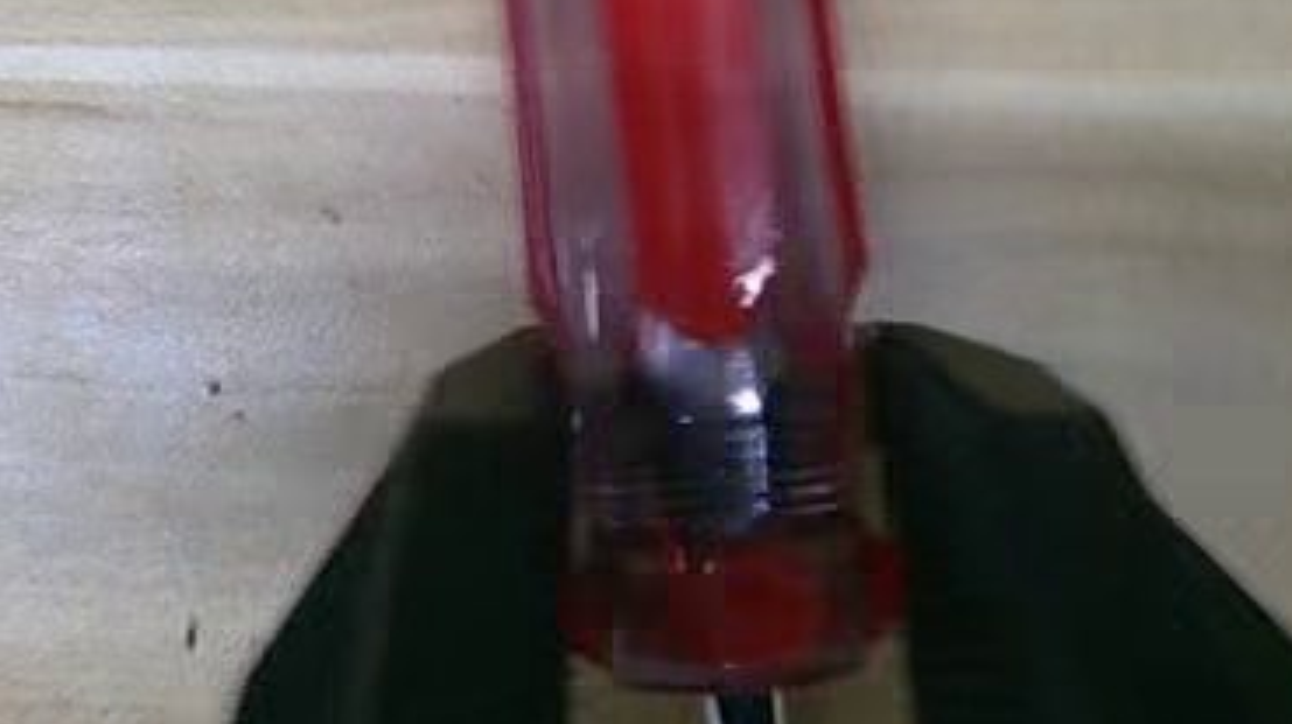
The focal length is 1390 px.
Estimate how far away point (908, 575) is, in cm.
9.0
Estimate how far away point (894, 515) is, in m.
0.09
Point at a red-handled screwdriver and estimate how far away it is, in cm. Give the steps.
Location: (663, 26)
Endpoints: (528, 263), (860, 233)
Span in the image = √((860 − 528)² + (263 − 233)²) = 333 px
Actual span ≈ 2.3 cm
Distance from the camera = focal length × actual span ÷ span in the image = 1390 × 2.3 ÷ 333 = 9.6 cm
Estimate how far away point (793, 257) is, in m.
0.09
